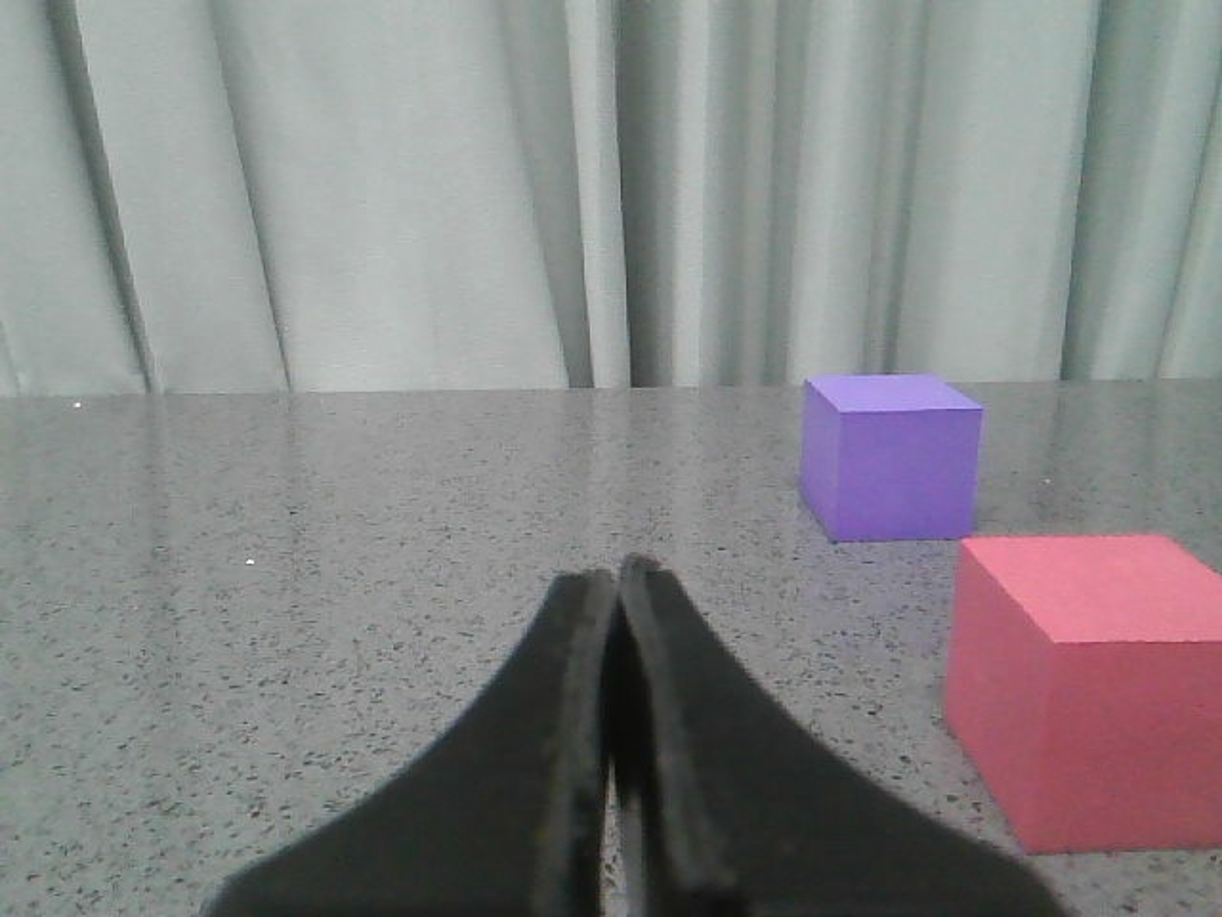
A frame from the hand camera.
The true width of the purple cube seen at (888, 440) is 7.9cm.
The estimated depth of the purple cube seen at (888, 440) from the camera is 39.8cm.
